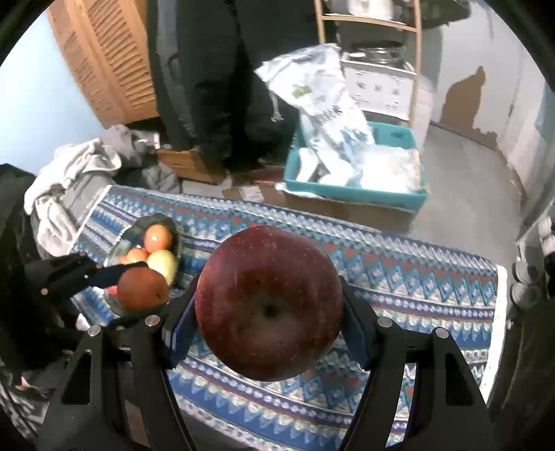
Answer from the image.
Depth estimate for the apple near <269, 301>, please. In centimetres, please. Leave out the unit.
7.9
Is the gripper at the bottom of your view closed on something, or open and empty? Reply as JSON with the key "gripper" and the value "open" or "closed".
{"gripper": "closed"}
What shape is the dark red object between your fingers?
It is round, roughly like a ball.
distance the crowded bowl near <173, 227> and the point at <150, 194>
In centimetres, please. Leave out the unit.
19.9
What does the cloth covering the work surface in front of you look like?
It is a blue cloth with a repeating pattern of small pale motifs.
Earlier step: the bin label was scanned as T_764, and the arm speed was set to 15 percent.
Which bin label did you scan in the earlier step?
Bin label T_764
